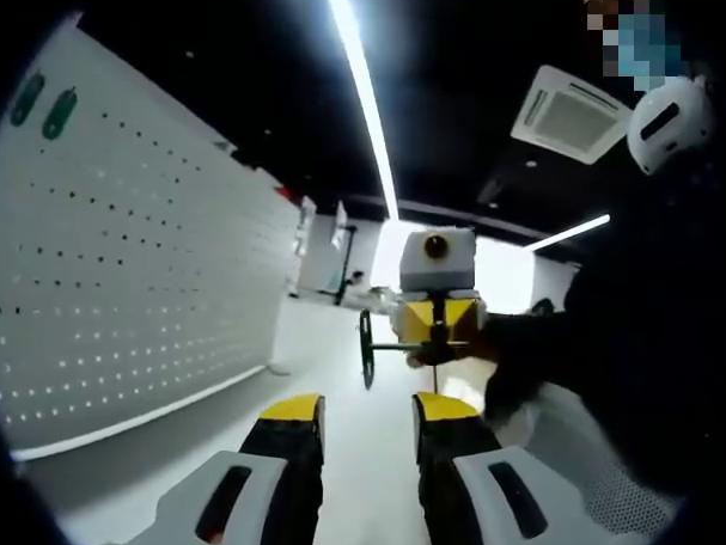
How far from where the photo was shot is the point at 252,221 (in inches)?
15.55

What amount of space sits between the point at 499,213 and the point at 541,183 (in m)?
1.363

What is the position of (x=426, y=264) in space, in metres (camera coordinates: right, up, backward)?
(0.060, 0.007, -0.238)

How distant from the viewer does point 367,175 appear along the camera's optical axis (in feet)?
12.912

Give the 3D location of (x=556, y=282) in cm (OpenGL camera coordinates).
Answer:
(418.2, -20.6, -432.7)

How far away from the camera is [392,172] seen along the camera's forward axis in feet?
12.256

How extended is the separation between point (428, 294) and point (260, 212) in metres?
0.324

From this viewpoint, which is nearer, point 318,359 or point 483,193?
point 318,359

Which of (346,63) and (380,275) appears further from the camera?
(380,275)

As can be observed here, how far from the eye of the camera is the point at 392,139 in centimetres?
288.2

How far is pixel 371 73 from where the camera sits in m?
1.815

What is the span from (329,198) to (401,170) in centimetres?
198.3

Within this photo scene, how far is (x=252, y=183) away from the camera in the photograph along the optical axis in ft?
1.209

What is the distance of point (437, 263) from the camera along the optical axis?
235 mm

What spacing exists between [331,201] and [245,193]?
16.735ft

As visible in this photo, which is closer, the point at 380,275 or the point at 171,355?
the point at 171,355

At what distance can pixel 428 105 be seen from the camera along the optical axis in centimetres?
212.5
